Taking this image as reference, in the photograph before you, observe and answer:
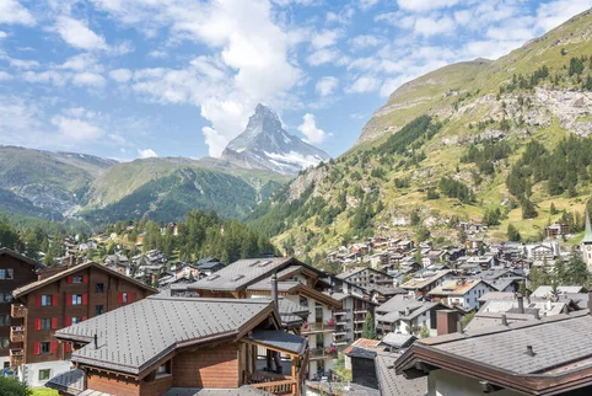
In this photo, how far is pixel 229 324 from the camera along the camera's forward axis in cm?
1714

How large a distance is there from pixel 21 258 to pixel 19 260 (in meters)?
0.46

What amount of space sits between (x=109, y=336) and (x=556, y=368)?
48.4ft

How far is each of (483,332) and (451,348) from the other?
6.25ft

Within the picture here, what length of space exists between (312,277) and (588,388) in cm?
3894

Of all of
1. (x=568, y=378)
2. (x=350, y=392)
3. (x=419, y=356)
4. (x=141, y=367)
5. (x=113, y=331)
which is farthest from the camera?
(x=350, y=392)

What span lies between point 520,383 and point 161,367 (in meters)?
11.3

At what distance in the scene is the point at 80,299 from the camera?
1963 inches

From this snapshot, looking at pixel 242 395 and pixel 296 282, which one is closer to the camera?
pixel 242 395

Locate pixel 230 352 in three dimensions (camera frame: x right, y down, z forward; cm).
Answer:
(-220, 520, 1666)

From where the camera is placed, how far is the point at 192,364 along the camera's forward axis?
16.6 metres

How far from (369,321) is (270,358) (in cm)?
5542

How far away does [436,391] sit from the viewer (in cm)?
1167

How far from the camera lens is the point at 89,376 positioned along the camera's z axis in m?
17.8

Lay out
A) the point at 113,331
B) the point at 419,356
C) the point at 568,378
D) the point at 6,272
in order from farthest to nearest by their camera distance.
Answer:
the point at 6,272 > the point at 113,331 > the point at 419,356 > the point at 568,378

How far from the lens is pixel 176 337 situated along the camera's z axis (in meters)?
16.5

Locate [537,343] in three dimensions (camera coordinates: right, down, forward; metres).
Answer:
(5.86, 3.54, 11.70)

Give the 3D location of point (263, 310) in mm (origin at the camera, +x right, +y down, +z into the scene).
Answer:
(-1205, 4211, 18396)

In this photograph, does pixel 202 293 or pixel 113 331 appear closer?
pixel 113 331

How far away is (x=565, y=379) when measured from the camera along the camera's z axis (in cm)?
938

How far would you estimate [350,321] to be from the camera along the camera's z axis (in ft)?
243

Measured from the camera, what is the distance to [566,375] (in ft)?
30.7

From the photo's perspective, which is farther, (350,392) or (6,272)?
(6,272)
